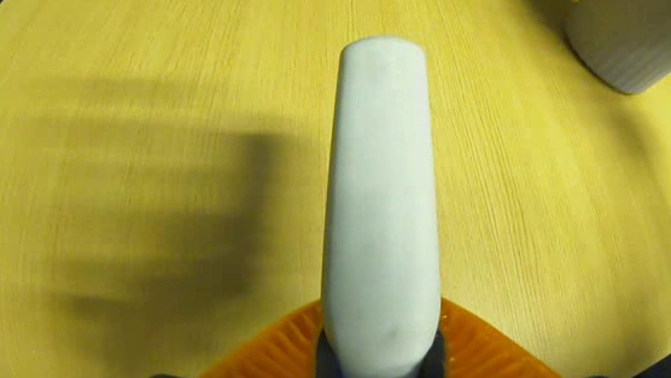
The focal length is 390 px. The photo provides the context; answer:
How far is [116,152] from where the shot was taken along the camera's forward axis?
26.9cm

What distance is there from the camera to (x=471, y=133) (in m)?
0.35

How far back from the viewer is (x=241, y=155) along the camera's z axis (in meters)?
0.29

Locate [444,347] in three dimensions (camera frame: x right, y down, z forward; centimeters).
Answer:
(3.2, 5.8, 10.9)

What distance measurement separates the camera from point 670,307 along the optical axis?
0.31m

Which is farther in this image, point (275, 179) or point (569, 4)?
point (569, 4)

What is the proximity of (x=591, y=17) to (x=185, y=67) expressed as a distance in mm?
533

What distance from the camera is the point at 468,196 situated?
0.32 m

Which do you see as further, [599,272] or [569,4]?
[569,4]

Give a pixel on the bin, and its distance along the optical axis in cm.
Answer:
[646,7], 31.8 cm

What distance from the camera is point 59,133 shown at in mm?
263

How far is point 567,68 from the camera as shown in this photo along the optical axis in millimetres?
435

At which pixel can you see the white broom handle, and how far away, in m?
[380,191], 0.122 m

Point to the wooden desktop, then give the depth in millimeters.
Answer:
(111,167), 265 millimeters

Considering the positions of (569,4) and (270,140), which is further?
(569,4)

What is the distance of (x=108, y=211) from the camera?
25.1 cm

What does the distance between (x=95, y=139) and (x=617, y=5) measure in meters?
0.62

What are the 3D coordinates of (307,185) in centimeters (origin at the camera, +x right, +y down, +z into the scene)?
(-2.2, -0.3, 29.5)

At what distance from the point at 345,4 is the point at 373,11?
3.4cm

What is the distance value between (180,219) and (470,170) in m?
0.25
